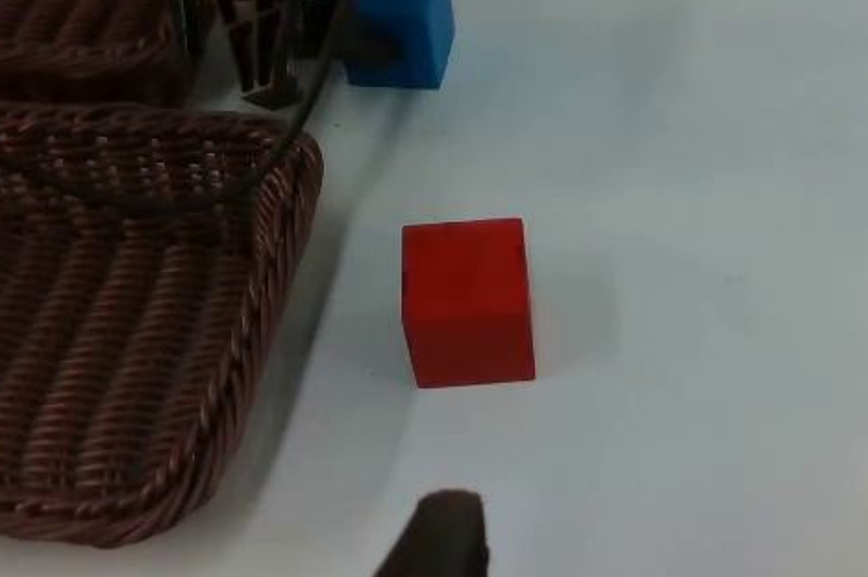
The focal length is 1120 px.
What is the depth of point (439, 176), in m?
0.546
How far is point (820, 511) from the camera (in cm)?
42.3
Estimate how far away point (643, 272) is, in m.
0.501
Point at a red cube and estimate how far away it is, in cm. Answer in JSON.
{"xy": [467, 300], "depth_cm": 43.3}
